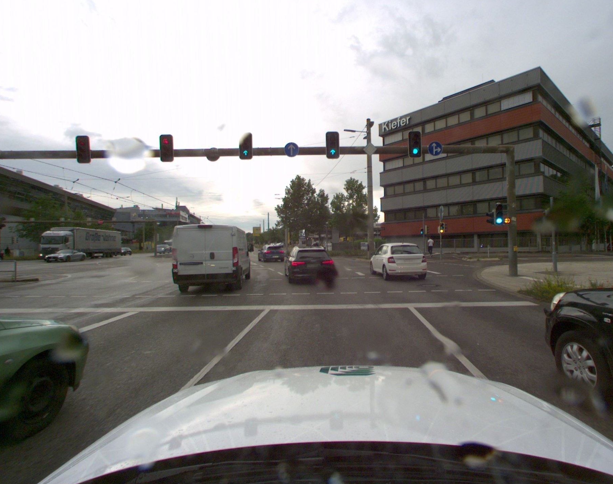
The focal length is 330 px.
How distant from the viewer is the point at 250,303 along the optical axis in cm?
868

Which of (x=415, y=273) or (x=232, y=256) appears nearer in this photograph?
(x=232, y=256)

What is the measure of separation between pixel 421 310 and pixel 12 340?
6.45m

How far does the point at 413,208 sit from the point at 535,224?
641 inches

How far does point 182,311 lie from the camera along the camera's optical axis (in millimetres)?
7988

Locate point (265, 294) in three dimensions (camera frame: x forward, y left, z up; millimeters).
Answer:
(10287, 1205, -1577)

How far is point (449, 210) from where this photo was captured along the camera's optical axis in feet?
139

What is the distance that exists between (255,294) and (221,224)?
2.44 metres

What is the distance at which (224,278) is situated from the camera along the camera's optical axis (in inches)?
420

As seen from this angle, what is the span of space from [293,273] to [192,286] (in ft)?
10.9

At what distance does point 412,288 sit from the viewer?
10.1m

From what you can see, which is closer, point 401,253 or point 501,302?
point 501,302

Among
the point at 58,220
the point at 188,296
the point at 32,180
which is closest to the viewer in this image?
the point at 188,296

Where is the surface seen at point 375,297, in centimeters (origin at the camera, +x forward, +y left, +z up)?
(889, -190, -149)

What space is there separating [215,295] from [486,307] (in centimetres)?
769

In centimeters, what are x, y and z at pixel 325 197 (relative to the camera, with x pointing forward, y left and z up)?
(4582, -275, 612)

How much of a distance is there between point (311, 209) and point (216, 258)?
32.6 m

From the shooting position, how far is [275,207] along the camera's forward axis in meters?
46.5

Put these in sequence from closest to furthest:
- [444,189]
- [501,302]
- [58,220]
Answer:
[501,302]
[444,189]
[58,220]

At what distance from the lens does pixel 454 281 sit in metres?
11.3

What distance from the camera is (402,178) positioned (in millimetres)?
48025

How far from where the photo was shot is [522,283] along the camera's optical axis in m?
10.3

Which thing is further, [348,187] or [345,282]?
[348,187]
